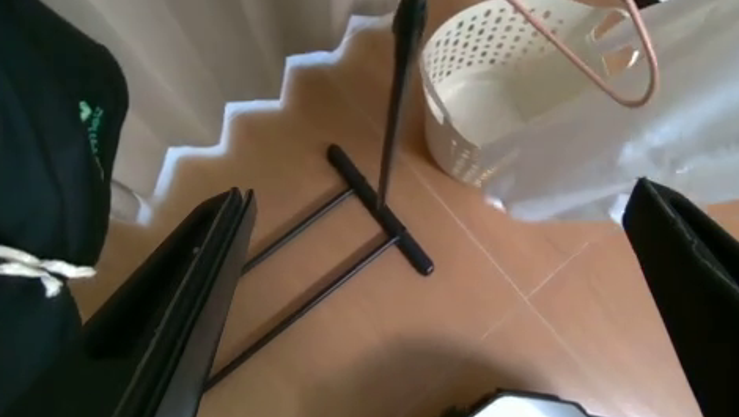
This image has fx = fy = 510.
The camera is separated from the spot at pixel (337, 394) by 1.19 metres.
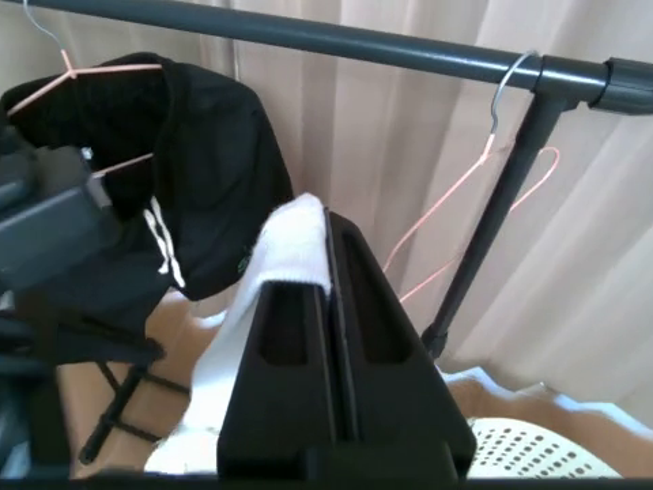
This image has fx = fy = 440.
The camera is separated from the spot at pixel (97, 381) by 1.34 metres.
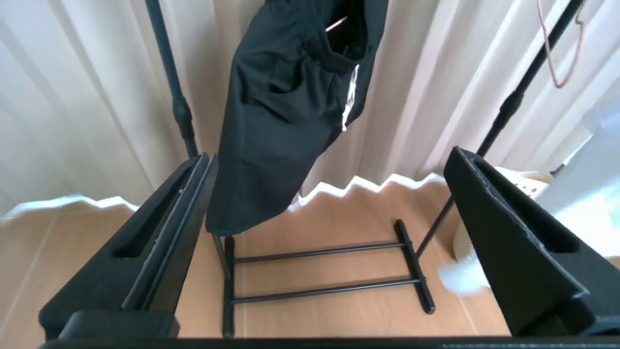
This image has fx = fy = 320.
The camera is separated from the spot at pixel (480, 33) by 1.03 metres.
